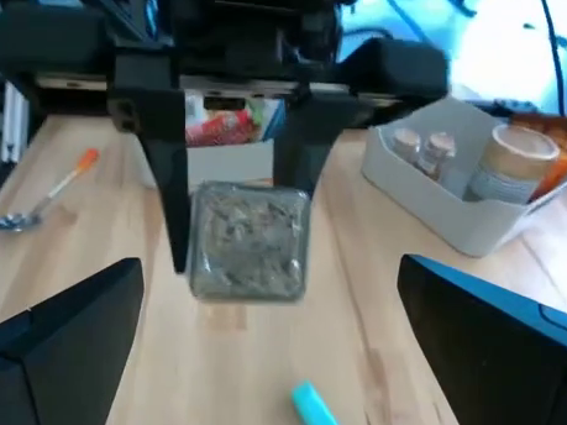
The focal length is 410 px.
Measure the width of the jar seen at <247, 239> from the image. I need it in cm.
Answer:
Approximately 4.2 centimeters
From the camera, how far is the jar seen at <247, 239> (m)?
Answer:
Approximately 0.142 meters
